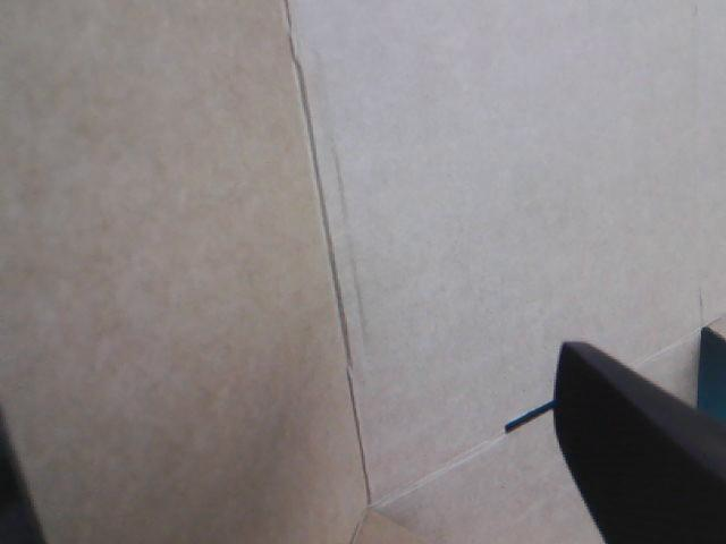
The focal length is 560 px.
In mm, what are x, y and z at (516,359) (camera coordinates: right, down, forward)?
(61, 45, 218)

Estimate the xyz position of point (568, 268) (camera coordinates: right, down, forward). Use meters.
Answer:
(0.084, 0.009, 0.225)

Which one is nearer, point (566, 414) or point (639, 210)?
point (566, 414)

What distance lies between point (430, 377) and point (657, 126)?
14.5 cm

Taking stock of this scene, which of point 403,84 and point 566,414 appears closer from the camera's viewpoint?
point 566,414

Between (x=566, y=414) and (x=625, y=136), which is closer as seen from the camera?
(x=566, y=414)

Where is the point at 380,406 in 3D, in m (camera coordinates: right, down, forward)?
(0.007, 0.055, 0.190)

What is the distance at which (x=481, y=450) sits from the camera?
0.707ft

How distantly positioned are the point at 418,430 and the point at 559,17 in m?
0.157

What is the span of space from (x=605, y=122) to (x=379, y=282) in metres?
0.116

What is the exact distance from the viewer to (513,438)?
22.3 cm

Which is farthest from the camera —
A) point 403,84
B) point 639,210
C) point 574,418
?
point 639,210

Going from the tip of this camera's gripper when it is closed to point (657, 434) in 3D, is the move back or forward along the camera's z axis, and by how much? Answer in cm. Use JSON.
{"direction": "back", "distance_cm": 3.7}

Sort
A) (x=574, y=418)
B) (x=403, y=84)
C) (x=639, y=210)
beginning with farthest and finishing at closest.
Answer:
(x=639, y=210) → (x=403, y=84) → (x=574, y=418)

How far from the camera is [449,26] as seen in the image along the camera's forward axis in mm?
183

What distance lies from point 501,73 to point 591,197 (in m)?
0.067

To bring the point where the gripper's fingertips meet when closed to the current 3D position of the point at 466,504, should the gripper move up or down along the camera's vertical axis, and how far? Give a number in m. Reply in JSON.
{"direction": "down", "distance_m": 0.068}

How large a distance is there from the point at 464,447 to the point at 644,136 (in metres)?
0.147

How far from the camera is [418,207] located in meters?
0.186

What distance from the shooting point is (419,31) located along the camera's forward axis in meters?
0.178

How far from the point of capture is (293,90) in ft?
0.502

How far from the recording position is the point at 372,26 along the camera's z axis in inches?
6.69

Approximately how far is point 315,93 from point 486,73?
0.064m

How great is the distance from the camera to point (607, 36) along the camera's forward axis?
0.217 m

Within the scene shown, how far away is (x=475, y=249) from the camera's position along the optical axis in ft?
0.659

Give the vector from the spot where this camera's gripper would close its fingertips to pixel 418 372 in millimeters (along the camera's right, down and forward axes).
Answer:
(19, 13, 75)

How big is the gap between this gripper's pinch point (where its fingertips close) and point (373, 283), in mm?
65
